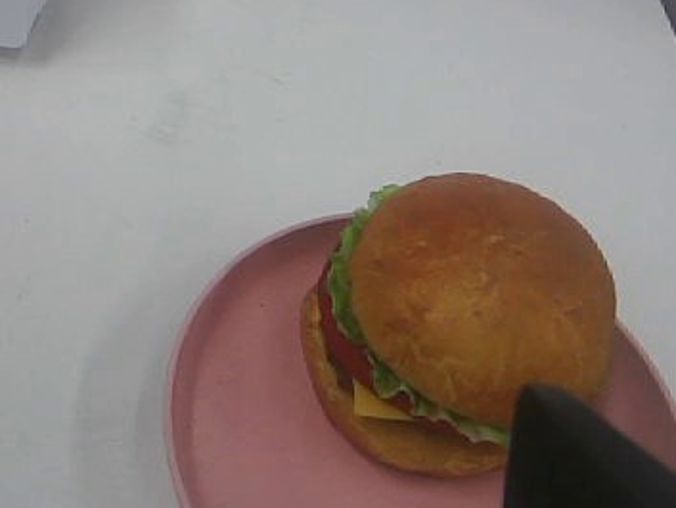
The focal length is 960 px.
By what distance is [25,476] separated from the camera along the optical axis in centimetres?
36.5

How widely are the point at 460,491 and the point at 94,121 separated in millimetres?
260

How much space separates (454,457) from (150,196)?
0.194 m

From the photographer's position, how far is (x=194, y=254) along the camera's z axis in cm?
44.4

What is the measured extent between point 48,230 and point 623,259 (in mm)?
276

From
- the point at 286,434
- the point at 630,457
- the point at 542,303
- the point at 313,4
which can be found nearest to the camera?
the point at 630,457

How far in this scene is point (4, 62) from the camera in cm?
50.9

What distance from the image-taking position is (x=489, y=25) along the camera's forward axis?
1.928ft

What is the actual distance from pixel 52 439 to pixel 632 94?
376 millimetres

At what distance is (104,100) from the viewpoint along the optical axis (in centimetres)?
50.1

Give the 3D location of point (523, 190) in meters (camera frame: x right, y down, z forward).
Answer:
(0.070, -0.024, 0.370)

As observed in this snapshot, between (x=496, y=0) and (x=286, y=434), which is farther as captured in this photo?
(x=496, y=0)

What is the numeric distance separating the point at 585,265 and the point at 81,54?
308 mm

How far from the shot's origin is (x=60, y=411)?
384 millimetres

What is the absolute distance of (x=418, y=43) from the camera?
0.568 m

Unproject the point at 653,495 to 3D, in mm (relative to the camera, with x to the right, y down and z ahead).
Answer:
(31, 23, 99)

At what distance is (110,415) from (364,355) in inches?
4.34

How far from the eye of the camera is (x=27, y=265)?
16.80 inches

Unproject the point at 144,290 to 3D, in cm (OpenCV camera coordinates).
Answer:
(-8.7, 1.7, 42.7)

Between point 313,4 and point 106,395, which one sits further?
point 313,4

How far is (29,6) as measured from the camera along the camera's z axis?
0.488 metres

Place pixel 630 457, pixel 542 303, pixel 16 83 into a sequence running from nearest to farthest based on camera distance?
pixel 630 457 < pixel 542 303 < pixel 16 83

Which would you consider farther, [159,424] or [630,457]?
[159,424]
